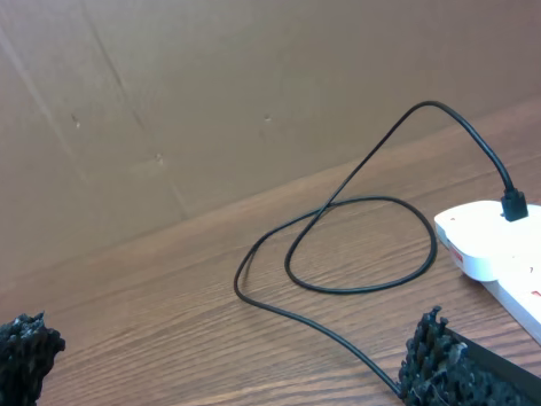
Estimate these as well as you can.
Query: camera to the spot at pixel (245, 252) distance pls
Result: 48.8 cm
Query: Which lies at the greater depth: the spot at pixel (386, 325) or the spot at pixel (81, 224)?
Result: the spot at pixel (81, 224)
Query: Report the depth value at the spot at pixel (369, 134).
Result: 60.9 cm
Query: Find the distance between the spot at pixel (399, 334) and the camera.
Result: 30.3 cm
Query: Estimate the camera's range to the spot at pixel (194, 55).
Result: 54.6 cm
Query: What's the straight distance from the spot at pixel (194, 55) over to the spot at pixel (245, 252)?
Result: 30.3 cm
